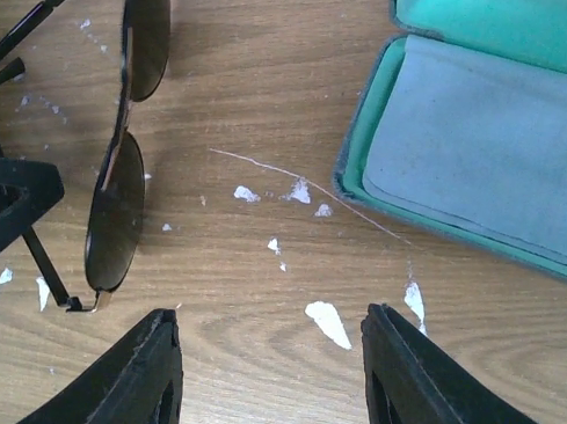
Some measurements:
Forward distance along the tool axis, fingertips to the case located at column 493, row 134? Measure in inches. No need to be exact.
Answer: around 3in
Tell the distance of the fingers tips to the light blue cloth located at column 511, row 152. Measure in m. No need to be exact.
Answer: around 0.12m
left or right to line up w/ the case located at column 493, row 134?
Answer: right
